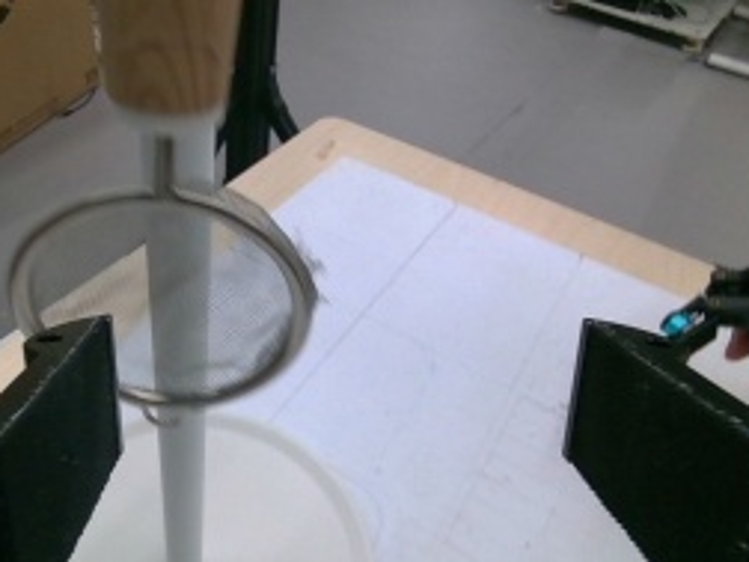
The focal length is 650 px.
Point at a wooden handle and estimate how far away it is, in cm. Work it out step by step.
Pixel: (164, 7)
Edges: (102, 43), (233, 43)
Apparent size = 233 − 102 = 131 px
Physical size ≈ 2.9 cm
Depth = focal length × physical size ÷ apparent size = 650 × 2.9 ÷ 131 = 14.4 cm
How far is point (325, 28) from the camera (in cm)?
252.3
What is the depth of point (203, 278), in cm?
18.9
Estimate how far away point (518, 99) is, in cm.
224.4
